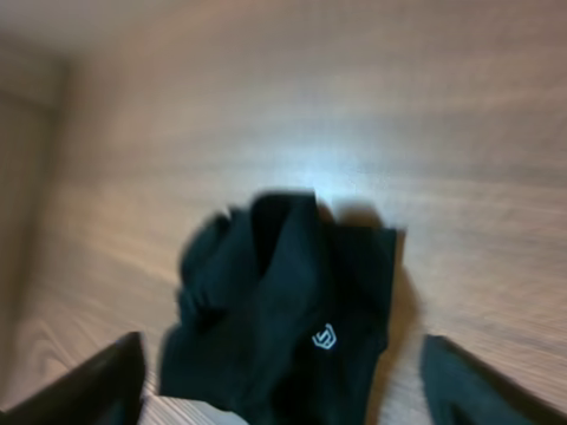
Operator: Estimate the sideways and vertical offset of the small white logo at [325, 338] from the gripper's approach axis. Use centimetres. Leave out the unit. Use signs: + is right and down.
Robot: (2.3, 11.8)
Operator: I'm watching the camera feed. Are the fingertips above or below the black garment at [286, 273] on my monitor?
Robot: below
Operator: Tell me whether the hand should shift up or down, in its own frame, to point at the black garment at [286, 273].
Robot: down
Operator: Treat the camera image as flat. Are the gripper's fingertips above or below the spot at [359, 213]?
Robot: below
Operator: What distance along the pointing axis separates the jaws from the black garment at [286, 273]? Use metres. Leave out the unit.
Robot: 0.166
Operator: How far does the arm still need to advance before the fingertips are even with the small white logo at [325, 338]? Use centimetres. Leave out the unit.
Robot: 13.3
